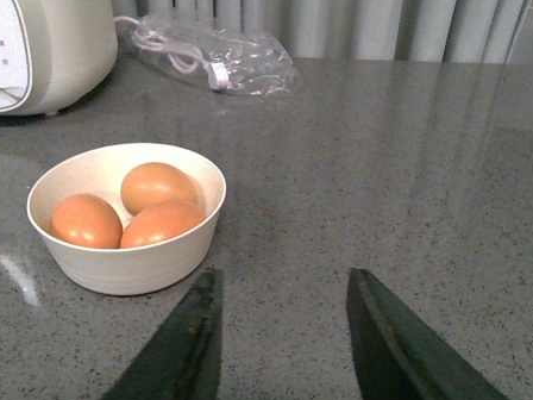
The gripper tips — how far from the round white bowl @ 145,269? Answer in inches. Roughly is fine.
~7in
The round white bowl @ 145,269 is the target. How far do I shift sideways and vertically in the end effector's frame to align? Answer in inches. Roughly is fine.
left by 2in / down by 4in
